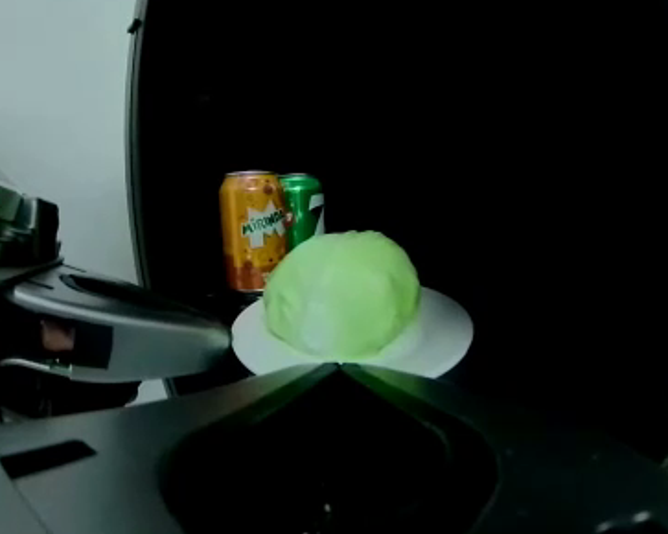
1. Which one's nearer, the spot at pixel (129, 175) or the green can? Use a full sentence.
Checking the spot at pixel (129, 175) against the green can, the one with less depth is the spot at pixel (129, 175).
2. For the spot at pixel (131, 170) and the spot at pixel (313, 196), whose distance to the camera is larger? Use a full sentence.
Ranking the spot at pixel (131, 170) and the spot at pixel (313, 196) by depth, the farther comes out as the spot at pixel (313, 196).
